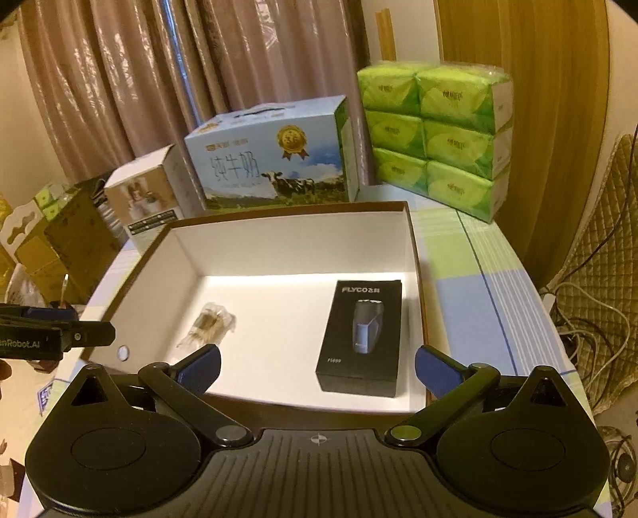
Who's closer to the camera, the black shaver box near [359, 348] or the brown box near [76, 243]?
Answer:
black shaver box
